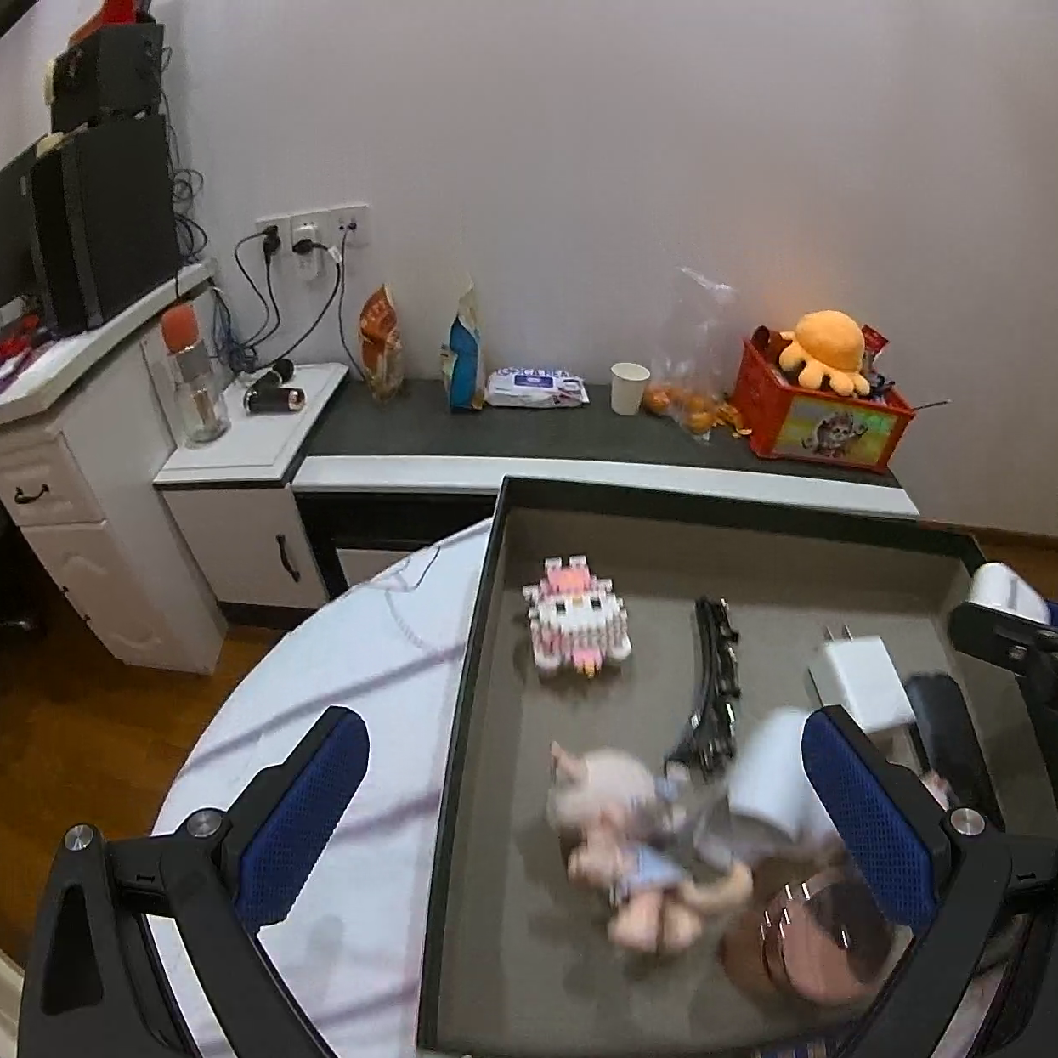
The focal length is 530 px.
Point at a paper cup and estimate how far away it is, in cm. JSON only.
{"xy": [630, 389], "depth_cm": 96.3}
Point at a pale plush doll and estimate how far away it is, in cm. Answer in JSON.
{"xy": [636, 838], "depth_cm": 15.2}
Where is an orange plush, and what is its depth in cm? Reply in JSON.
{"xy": [824, 344], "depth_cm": 83.7}
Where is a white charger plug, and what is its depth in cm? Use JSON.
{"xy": [862, 676], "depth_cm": 22.1}
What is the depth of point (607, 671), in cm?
23.9
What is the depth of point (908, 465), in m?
1.254
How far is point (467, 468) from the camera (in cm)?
83.5
